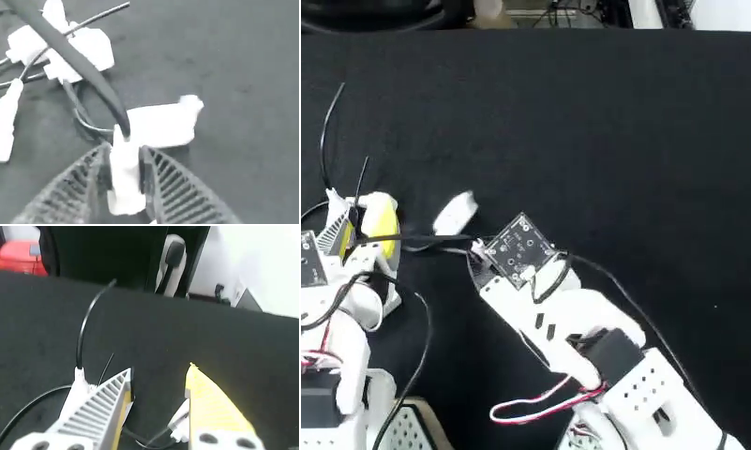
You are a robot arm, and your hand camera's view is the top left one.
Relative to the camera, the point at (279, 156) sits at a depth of 10.6 inches.
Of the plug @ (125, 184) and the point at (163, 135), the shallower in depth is the plug @ (125, 184).
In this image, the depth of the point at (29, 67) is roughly 10.7 inches.
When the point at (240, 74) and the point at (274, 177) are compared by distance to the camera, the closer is the point at (274, 177).
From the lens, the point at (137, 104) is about 11.1 inches away.
